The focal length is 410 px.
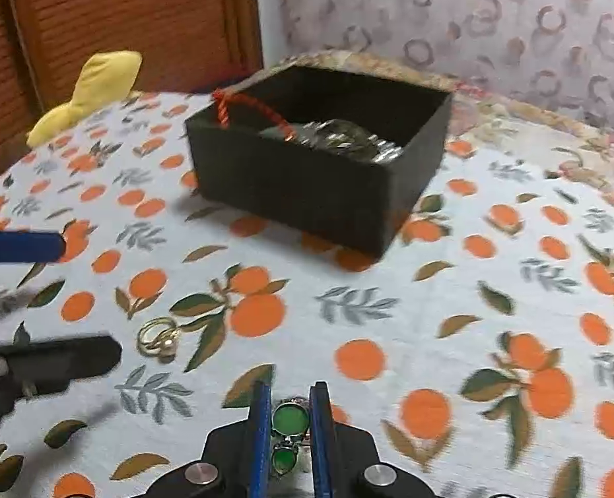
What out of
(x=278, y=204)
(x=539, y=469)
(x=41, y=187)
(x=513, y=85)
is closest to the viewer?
(x=539, y=469)

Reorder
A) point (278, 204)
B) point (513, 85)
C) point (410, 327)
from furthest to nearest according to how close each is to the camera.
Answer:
point (513, 85) > point (278, 204) > point (410, 327)

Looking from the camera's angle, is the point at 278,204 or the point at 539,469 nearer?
the point at 539,469

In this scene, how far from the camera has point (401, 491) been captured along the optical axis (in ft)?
0.224

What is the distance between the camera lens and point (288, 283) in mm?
202

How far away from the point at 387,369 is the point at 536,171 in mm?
223

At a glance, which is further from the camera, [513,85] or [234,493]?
[513,85]

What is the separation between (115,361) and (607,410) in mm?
212

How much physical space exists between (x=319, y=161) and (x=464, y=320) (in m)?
0.102

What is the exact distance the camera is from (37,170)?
0.328m

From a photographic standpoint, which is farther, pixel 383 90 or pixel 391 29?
pixel 391 29

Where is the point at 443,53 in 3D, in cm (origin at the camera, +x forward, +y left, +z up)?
(177.8, -67.8, 98.2)

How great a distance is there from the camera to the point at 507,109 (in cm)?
109.3

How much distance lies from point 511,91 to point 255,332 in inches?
79.94

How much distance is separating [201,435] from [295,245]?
0.115m

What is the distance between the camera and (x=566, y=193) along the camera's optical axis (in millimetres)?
263

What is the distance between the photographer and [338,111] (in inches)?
12.02

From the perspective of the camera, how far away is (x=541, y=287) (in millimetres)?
194

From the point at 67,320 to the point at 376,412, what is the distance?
0.162m

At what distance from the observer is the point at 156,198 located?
0.267 metres

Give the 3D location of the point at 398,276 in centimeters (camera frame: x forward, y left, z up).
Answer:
(20.3, -4.6, -1.4)

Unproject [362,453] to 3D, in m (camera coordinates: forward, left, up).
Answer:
(0.085, -0.013, -0.047)

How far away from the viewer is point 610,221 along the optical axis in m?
0.240
